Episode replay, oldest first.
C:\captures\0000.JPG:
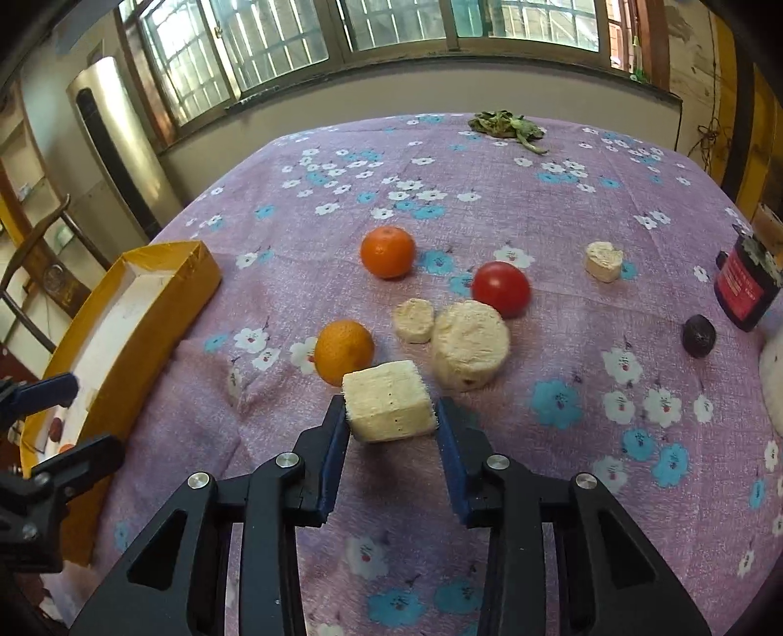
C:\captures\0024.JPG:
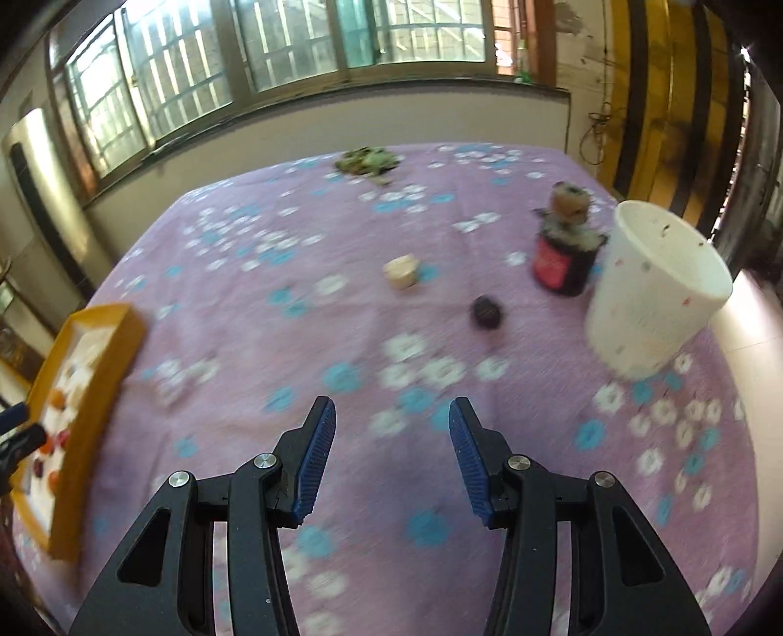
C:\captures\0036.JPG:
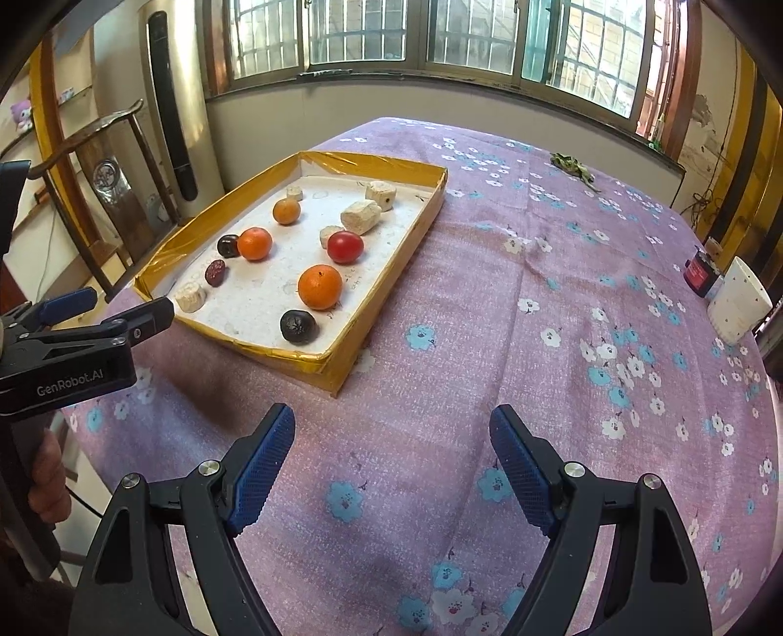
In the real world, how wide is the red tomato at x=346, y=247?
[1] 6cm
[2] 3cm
2
